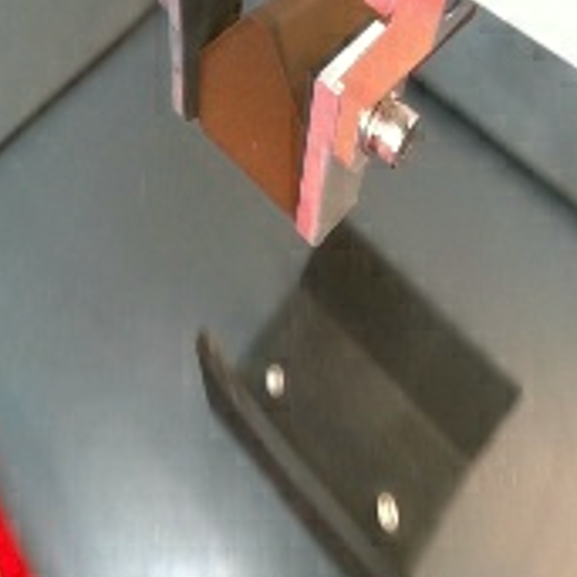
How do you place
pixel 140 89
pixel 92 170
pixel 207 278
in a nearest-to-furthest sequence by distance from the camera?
pixel 207 278 < pixel 92 170 < pixel 140 89

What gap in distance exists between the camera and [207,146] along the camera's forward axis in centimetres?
36.2

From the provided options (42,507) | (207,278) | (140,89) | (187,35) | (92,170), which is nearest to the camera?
(187,35)

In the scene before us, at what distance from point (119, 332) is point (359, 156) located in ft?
0.761

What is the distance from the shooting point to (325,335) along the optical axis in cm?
31.1

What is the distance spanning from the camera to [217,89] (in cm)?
14.2

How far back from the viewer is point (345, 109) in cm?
10.9

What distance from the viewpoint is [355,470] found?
0.285 metres

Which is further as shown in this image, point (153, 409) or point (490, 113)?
point (490, 113)

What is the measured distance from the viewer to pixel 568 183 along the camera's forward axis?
0.347 meters

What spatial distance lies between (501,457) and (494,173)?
0.142 metres

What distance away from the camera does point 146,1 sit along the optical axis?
0.394 meters

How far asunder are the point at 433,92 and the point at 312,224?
28.0cm

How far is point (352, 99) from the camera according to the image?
10.9 cm

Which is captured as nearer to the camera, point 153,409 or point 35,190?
point 153,409

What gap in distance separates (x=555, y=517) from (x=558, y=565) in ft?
0.056

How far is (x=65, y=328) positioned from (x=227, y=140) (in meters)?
0.209

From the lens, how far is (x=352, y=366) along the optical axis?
0.305 meters

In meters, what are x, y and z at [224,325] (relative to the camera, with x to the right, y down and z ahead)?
(-0.039, 0.017, 0.317)

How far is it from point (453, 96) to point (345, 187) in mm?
271

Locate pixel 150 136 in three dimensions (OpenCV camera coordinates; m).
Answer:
(-0.098, -0.081, 0.362)

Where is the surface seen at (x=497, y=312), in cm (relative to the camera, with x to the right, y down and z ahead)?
(12.3, 1.0, 32.9)

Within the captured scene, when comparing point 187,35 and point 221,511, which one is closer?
point 187,35
